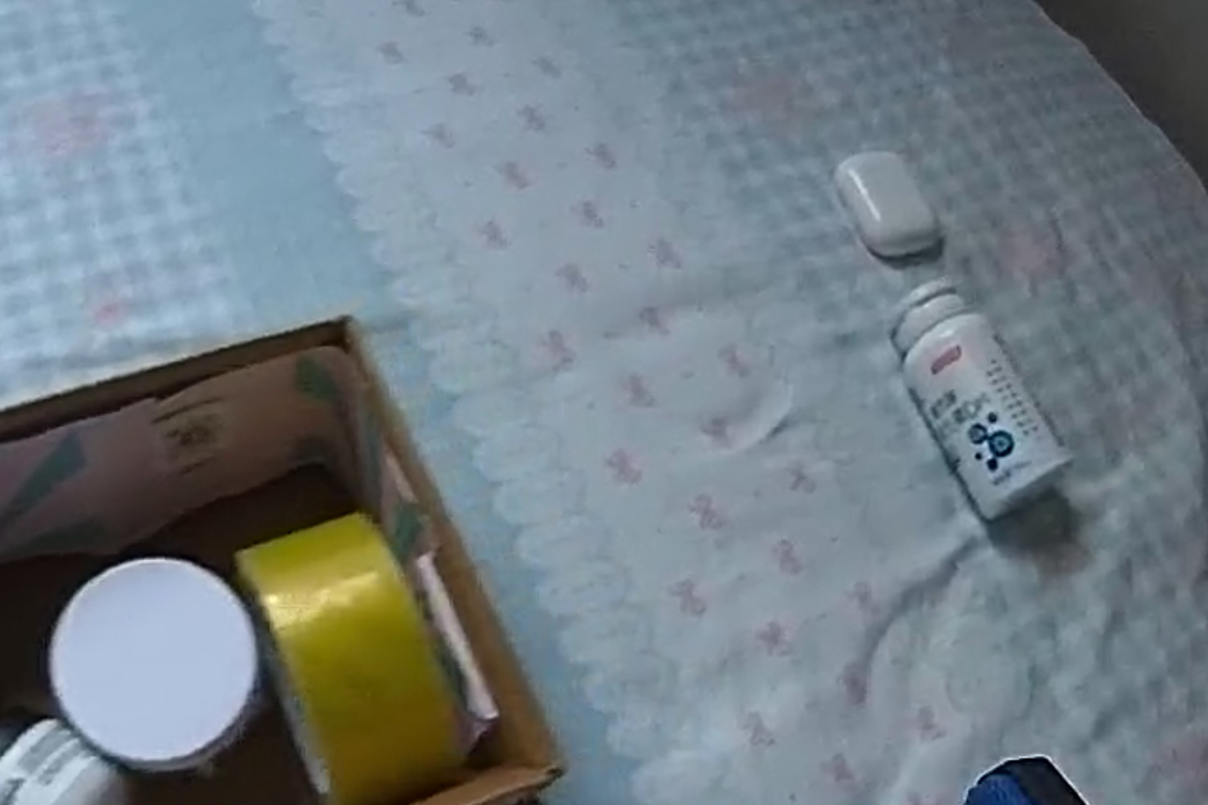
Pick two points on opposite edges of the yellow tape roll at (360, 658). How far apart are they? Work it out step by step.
Actual size ≈ 5.0 cm
Edges: (278, 693), (439, 636)
Size in pixels = √((439 - 278)² + (693 - 636)²) = 171 px
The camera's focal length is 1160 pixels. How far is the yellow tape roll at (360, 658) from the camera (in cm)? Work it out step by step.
Depth = focal length × actual size / size in pixels = 1160 × 5.0 / 171 = 33.9 cm
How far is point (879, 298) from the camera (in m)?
0.52
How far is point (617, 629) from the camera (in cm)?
43.6
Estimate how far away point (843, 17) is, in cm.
60.6
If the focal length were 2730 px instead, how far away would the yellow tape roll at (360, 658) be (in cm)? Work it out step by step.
Depth = focal length × actual size / size in pixels = 2730 × 5.0 / 171 = 79.8 cm
